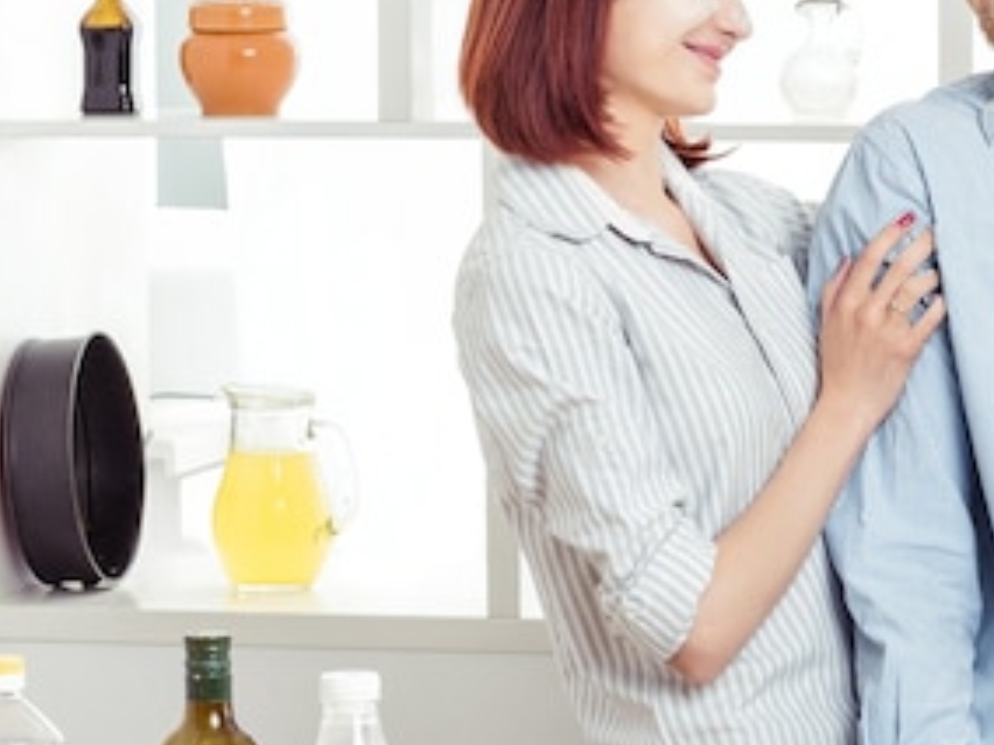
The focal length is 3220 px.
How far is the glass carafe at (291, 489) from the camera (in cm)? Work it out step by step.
Edge pixels: (282, 387), (282, 592)
Real size ≈ 23.0 cm
Apparent size = 592 - 387 = 205 px
Depth = focal length * real size / apparent size = 3220 * 23.0 / 205 = 361.3 cm
